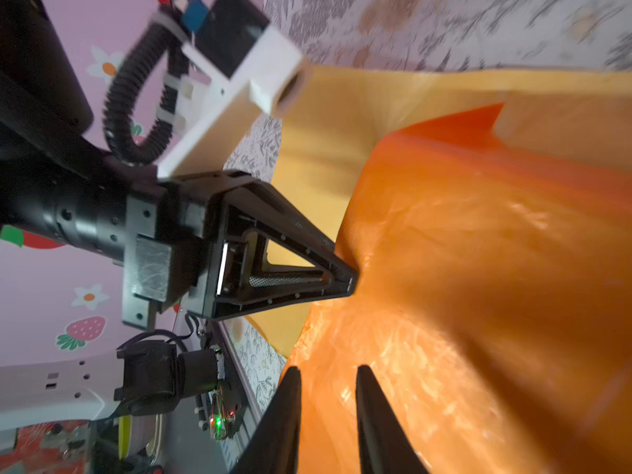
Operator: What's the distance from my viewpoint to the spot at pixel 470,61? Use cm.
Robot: 18.5 cm or so.
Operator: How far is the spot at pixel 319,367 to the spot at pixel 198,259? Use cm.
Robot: Around 9.1 cm, point to point.
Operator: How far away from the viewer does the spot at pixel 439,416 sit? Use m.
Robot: It's about 0.110 m away.
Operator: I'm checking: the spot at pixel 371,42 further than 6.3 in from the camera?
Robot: yes
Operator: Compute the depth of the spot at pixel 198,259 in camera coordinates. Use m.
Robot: About 0.134 m.
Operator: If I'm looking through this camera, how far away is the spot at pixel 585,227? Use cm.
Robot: 8.9 cm, roughly.
